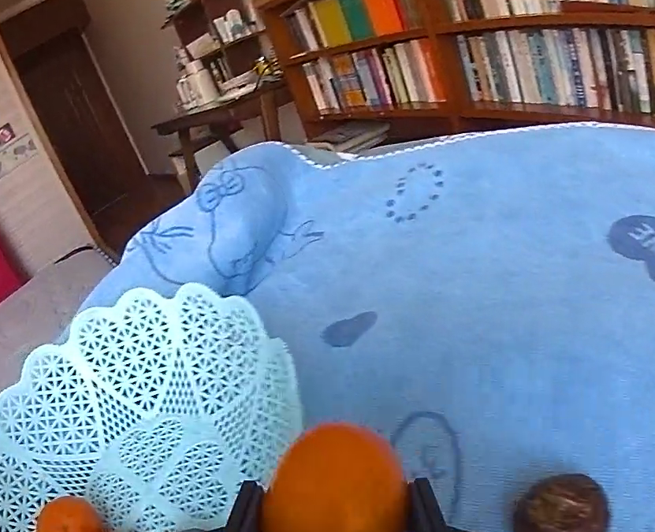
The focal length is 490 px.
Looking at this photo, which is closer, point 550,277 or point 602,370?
point 602,370

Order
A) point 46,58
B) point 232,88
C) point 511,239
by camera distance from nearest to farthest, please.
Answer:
1. point 511,239
2. point 232,88
3. point 46,58

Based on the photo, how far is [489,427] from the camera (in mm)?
212

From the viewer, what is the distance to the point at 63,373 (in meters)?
0.279

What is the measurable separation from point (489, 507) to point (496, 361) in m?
0.086

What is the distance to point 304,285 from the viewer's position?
0.369 meters

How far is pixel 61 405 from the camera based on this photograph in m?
0.274

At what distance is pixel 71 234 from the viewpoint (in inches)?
129.34

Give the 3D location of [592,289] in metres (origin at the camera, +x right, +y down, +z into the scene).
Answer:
(0.160, 0.008, 0.264)

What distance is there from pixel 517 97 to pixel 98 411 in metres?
1.306

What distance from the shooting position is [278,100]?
1999 mm

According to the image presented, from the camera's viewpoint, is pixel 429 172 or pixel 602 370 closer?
pixel 602 370

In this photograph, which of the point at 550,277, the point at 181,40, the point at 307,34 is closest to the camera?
the point at 550,277

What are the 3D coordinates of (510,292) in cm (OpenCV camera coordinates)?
(11.3, 1.3, 28.6)

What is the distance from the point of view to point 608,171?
1.151 feet

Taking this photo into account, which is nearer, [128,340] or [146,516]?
[146,516]

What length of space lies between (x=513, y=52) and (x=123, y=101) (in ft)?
14.988

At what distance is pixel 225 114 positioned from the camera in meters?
2.049

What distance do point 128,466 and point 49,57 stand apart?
5.562 metres

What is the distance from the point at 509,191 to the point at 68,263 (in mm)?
2254

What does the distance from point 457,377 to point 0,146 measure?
372.9 centimetres

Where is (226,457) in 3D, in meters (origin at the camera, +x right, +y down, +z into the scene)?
(-0.057, 0.105, 0.251)

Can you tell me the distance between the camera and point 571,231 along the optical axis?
0.316m
